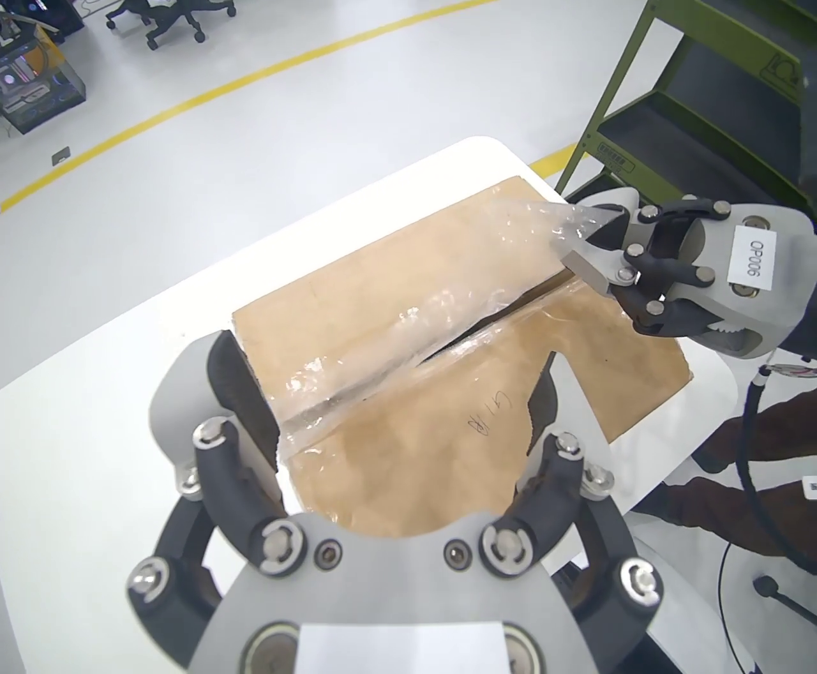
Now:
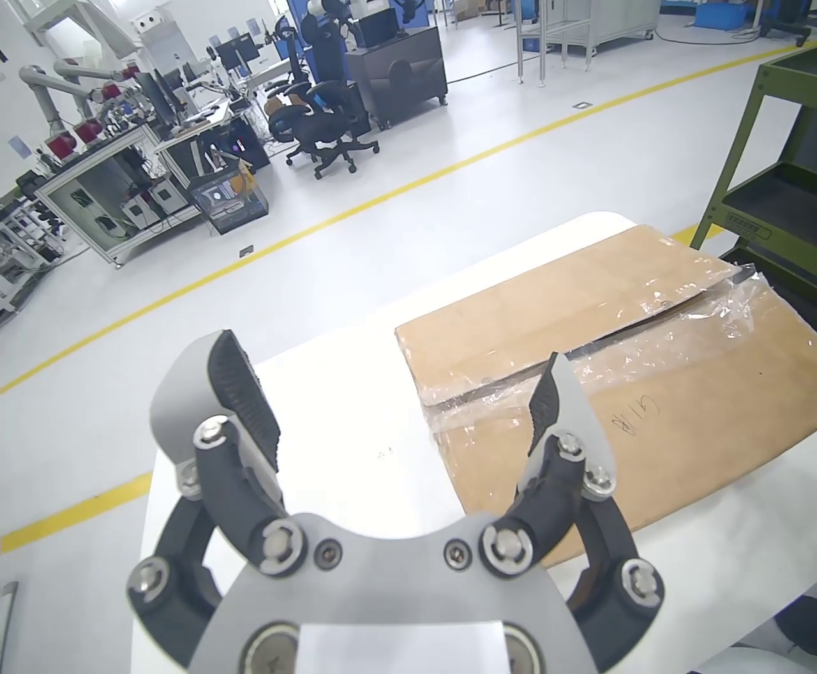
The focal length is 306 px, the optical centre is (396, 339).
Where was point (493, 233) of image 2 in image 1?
[379, 141]
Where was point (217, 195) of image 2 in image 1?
[9, 78]
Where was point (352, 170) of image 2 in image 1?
[199, 38]
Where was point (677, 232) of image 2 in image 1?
[553, 153]
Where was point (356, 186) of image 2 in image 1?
[205, 62]
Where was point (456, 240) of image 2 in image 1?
[338, 147]
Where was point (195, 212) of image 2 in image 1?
out of view
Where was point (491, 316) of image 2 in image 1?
[348, 296]
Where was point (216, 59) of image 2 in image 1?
out of view
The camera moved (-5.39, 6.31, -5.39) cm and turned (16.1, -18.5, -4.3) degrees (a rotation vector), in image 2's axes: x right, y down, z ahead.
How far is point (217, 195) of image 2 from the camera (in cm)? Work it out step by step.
Match in image 1: (9, 78)
Lens distortion: too large to triangulate
Estimated depth ≈ 236.7 cm
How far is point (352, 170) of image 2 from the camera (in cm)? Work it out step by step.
Match in image 1: (199, 38)
Lens distortion: too large to triangulate
Estimated depth ≈ 255.6 cm
